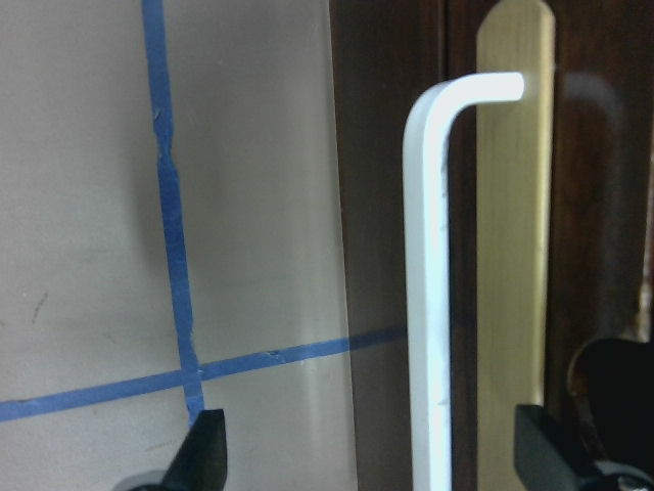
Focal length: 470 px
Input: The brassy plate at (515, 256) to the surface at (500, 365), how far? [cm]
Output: 3.8 centimetres
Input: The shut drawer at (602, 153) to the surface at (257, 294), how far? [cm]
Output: 20.7 centimetres
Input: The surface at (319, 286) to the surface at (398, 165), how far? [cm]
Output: 11.2 centimetres
